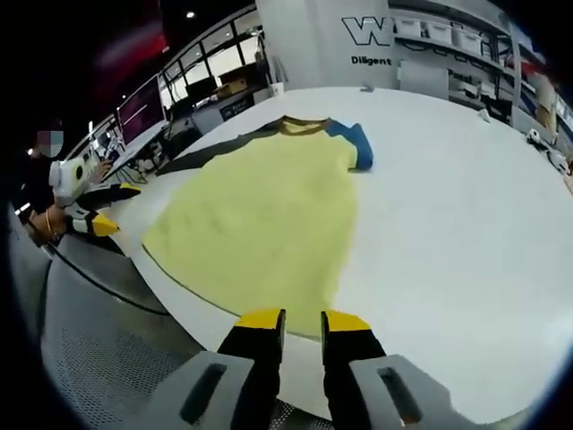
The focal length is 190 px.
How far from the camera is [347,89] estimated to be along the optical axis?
0.78m

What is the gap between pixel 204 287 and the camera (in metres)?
0.20

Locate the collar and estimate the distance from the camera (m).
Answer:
(303, 126), 0.429 m

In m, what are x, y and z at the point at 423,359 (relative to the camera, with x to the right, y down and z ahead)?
(0.107, 0.114, 0.100)

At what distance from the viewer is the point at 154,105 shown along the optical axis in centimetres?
51.3

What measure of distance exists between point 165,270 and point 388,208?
0.32 m

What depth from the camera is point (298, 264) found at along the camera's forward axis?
189 millimetres

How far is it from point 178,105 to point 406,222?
337.4cm

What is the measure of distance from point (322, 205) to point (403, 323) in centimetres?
16.1

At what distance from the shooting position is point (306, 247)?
19.9 centimetres

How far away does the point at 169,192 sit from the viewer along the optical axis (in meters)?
0.39

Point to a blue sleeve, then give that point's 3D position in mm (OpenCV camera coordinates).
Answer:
(356, 143), at (110, -143, 307)

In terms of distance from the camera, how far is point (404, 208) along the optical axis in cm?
21.2

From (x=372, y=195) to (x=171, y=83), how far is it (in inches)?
247.63

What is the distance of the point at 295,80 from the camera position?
216.3 centimetres

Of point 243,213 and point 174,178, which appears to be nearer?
point 243,213

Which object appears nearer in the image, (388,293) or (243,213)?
(388,293)

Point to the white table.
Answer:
(465, 242)

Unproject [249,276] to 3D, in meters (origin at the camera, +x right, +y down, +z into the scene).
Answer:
(-0.049, 0.056, 0.193)

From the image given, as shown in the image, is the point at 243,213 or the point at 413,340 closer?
the point at 413,340
